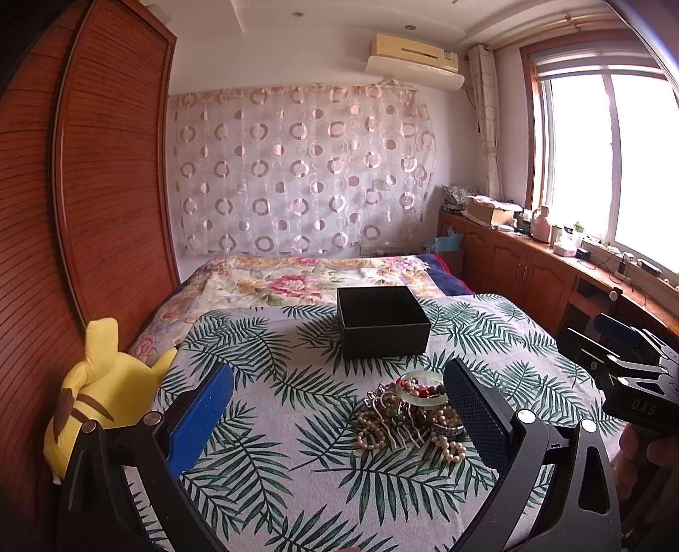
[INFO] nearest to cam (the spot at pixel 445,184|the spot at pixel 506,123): The spot at pixel 506,123.
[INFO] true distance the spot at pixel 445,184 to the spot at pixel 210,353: 2.4 metres.
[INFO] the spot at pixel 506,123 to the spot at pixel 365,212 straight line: 1.6 metres.
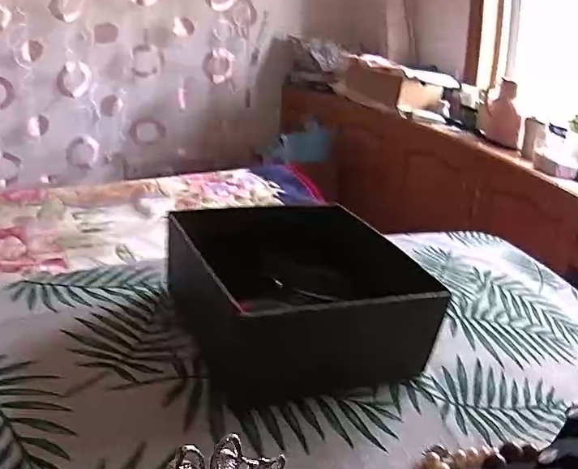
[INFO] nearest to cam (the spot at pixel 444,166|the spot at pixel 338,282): The spot at pixel 338,282.
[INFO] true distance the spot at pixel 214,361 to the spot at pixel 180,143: 2.0 metres.
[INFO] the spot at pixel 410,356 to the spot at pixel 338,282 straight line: 0.1 metres.
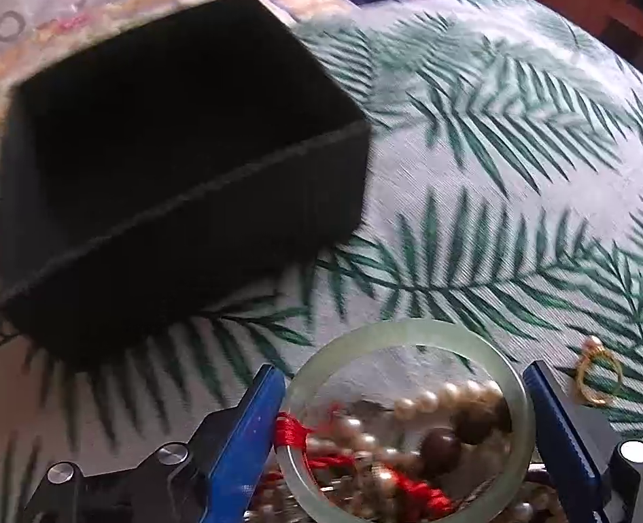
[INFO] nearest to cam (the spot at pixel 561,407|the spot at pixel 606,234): The spot at pixel 561,407.
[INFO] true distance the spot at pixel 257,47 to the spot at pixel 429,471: 0.2 metres.
